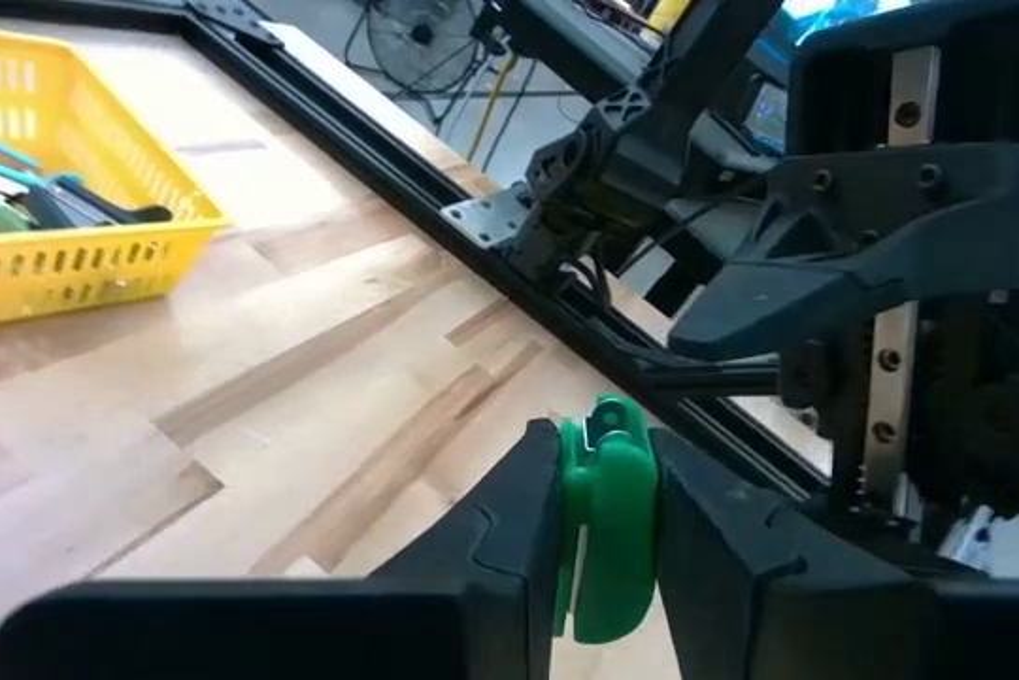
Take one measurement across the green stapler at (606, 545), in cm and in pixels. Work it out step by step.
True size ≈ 3.9 cm
Opposite edges: (604, 643), (611, 394)
Size in the image = √((611 − 604)² + (643 − 394)²) = 249 px
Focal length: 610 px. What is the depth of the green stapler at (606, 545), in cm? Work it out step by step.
Depth = focal length × true size / size in the image = 610 × 3.9 / 249 = 9.6 cm
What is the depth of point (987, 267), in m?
0.125
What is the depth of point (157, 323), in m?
0.299
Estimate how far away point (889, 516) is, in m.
0.170
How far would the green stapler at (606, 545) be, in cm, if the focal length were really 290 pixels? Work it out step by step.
Depth = focal length × true size / size in the image = 290 × 3.9 / 249 = 4.5 cm
